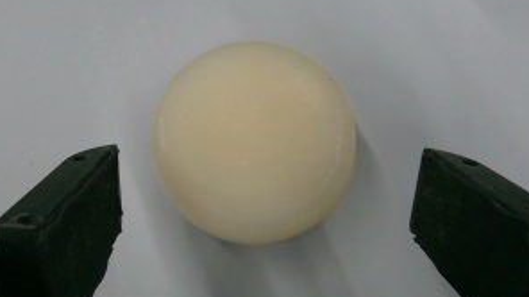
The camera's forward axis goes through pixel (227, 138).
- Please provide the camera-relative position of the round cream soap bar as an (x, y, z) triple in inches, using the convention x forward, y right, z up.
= 4.5, 0.3, 0.0
